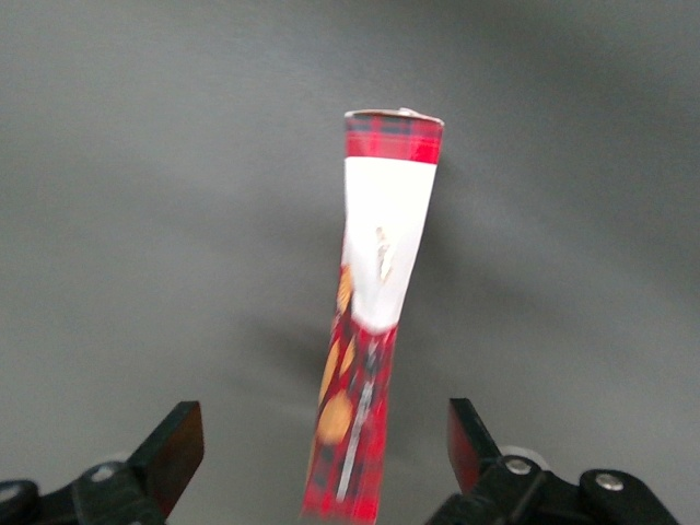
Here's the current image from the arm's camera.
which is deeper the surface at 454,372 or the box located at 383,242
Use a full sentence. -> Comparing how far the surface at 454,372 and the box located at 383,242 are from the camera, the farther is the surface at 454,372.
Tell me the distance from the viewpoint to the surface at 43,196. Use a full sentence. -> The estimated depth of the surface at 43,196 from the camera is 307 mm.
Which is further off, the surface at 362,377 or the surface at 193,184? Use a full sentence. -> As for the surface at 362,377 and the surface at 193,184, the farther away is the surface at 193,184.
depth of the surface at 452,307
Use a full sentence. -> The distance from the camera to the surface at 452,307 is 299 mm.
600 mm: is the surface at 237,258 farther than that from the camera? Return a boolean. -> False
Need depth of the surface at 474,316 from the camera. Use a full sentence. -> The surface at 474,316 lies at roughly 299 mm from the camera.
